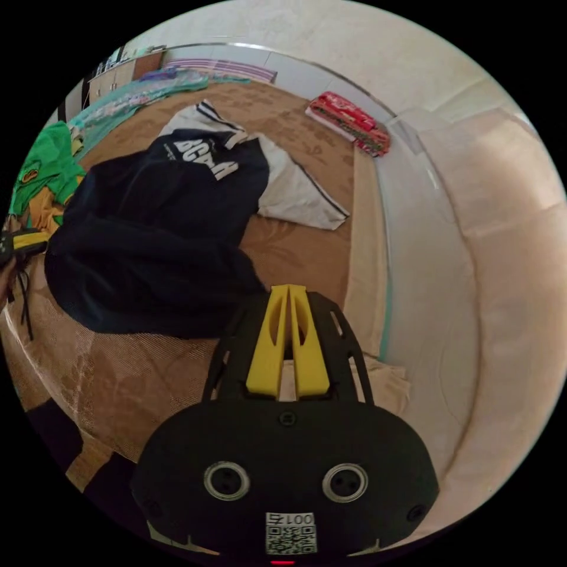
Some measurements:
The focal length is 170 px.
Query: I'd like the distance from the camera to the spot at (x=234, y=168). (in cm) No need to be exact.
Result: 35 cm or so.
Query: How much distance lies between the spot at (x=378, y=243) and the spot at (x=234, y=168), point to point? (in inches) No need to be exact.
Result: 20 in or so.
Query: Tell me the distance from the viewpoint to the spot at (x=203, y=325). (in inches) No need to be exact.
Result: That's 10 in.
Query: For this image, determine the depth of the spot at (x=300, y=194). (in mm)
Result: Roughly 408 mm.
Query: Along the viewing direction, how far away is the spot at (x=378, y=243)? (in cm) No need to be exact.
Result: The spot at (x=378, y=243) sits about 53 cm away.
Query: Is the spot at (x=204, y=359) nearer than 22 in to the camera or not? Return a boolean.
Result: true
